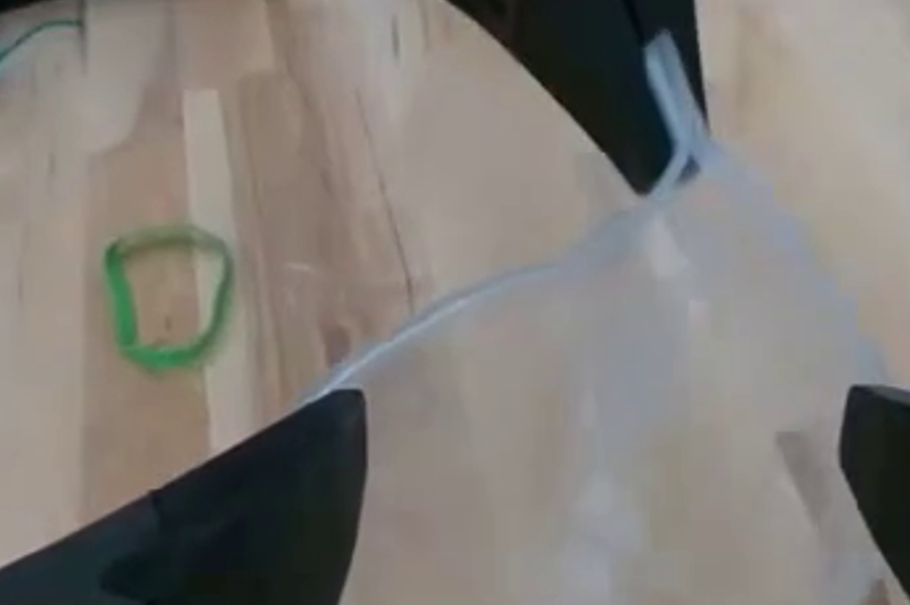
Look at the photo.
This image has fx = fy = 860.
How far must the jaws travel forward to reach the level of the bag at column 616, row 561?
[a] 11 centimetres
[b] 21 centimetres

a

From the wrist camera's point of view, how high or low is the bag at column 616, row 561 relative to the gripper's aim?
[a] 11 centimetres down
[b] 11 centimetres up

a

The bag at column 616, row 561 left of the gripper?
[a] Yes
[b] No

b

